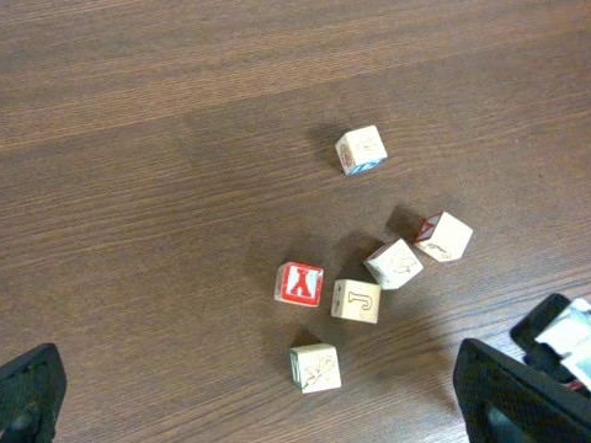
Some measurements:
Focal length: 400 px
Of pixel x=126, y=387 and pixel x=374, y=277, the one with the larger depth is pixel x=374, y=277.
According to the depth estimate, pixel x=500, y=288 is 38.7 centimetres from the camera.
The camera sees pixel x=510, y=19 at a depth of 46.1 centimetres.
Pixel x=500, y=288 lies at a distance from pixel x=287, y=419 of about 22.9 centimetres.
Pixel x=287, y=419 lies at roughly 32.0 centimetres from the camera.
